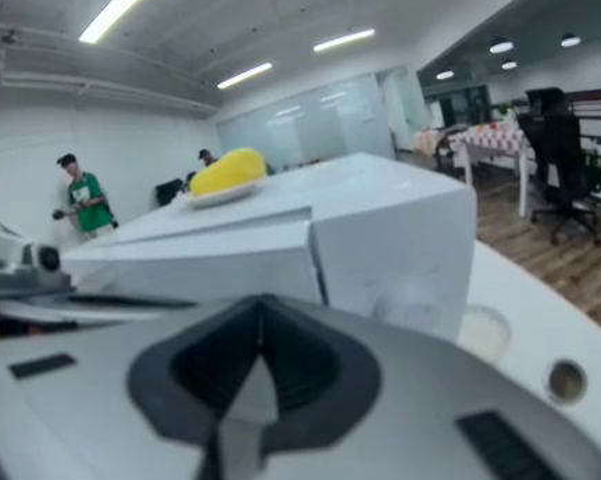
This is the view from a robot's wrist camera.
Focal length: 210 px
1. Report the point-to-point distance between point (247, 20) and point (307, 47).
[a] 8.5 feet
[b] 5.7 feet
b
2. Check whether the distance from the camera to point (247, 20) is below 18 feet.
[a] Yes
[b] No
a
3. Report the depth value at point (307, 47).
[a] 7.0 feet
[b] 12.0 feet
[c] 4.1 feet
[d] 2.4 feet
b
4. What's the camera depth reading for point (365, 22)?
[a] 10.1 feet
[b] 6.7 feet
a
